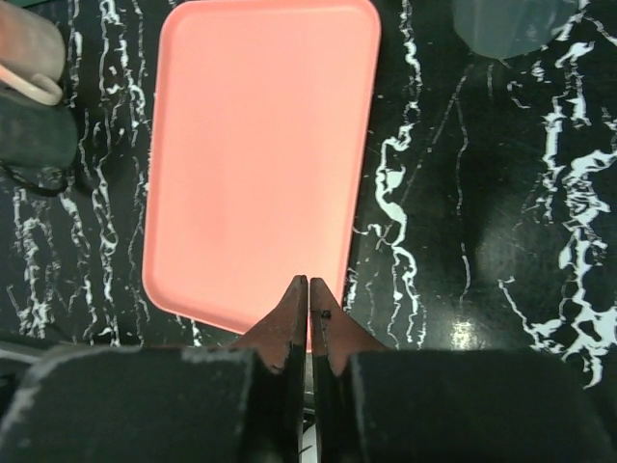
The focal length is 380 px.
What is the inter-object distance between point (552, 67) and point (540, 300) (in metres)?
0.169

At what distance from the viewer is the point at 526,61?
0.270 meters

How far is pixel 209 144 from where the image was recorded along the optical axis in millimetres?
371

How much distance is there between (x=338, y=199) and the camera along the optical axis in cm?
32.8

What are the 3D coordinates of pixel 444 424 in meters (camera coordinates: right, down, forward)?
(0.011, 0.015, 0.030)

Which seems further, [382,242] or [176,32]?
[176,32]

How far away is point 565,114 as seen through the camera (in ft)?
0.867

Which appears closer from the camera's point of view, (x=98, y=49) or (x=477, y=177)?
(x=477, y=177)

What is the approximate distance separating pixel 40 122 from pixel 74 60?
0.291 feet

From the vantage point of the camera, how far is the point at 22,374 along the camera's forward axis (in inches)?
19.70

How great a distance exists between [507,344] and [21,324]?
0.589m

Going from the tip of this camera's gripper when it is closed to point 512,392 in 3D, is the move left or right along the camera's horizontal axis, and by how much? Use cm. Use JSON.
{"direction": "right", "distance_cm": 1.9}

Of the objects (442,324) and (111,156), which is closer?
(442,324)

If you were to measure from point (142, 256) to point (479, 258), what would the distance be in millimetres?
343

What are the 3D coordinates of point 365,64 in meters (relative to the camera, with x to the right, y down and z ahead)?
(0.044, -0.141, 0.310)

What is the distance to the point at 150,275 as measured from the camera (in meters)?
0.407

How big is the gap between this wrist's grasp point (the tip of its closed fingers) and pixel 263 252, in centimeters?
21.4

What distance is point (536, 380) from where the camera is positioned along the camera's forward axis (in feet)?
0.108

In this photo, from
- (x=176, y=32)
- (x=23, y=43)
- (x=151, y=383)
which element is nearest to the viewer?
(x=151, y=383)

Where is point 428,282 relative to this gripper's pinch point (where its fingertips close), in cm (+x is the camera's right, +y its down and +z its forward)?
(9.7, 1.9, 15.9)

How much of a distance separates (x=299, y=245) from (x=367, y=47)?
177 mm

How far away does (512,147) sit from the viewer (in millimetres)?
278

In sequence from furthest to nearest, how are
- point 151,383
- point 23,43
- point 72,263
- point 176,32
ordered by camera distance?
point 72,263, point 23,43, point 176,32, point 151,383

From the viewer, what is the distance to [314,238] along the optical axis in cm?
33.8

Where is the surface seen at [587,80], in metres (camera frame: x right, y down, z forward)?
(0.191, -0.107, 0.258)

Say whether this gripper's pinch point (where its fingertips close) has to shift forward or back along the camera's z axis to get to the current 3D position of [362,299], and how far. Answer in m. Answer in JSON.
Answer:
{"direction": "forward", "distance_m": 0.181}

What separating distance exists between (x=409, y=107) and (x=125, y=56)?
0.312m
